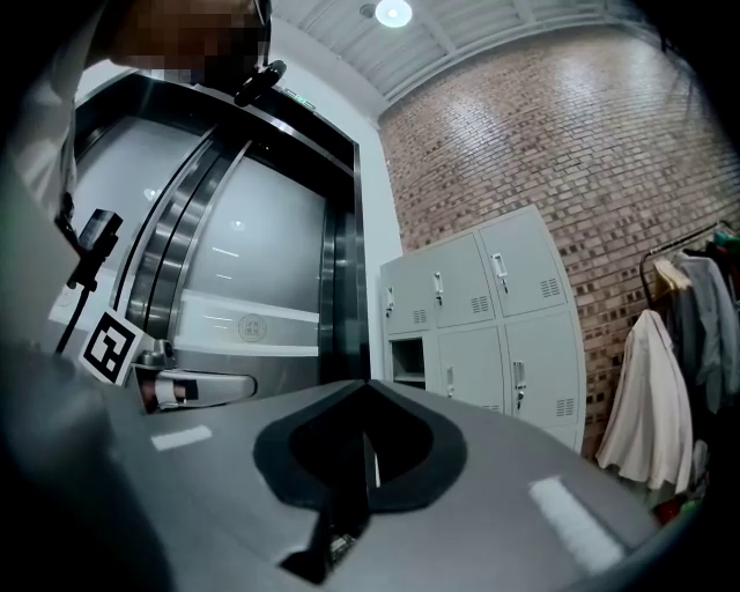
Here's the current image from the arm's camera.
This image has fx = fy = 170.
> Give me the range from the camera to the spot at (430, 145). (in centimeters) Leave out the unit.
121.8
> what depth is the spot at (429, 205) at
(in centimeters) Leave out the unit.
120.8
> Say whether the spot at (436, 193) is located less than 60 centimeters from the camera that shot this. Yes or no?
no
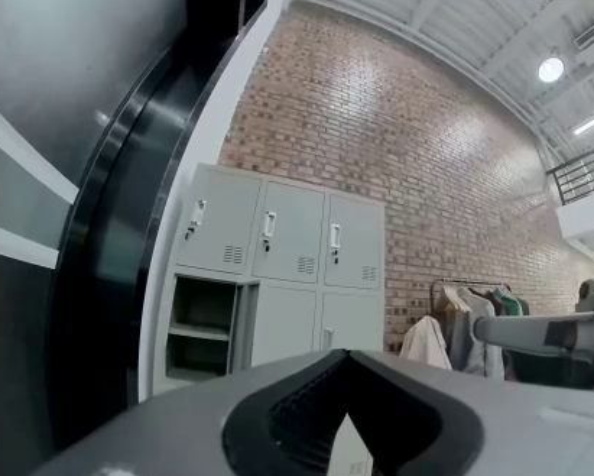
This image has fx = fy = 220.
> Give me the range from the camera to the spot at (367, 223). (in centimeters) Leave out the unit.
88.4
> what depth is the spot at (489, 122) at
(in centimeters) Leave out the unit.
175.6
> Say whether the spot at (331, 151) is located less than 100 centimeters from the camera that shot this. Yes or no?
no
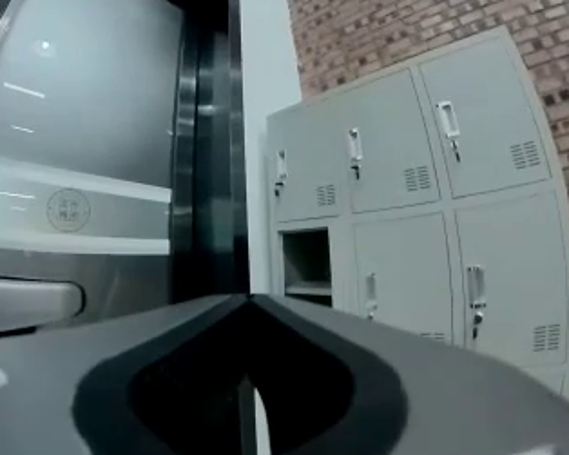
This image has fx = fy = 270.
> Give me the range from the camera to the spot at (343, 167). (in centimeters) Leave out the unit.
79.5
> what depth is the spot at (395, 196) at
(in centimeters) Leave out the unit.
69.8
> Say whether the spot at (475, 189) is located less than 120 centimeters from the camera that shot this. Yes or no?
yes
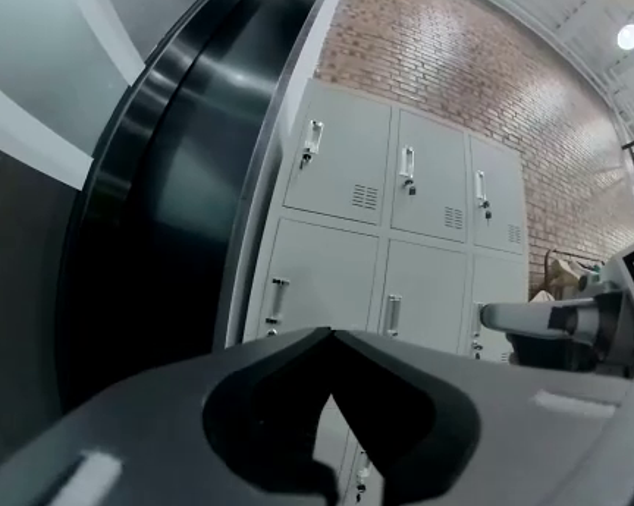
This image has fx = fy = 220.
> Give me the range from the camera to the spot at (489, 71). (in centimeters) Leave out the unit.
99.8
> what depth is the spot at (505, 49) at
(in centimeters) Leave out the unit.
102.1
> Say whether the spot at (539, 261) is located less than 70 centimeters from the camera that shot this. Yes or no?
no
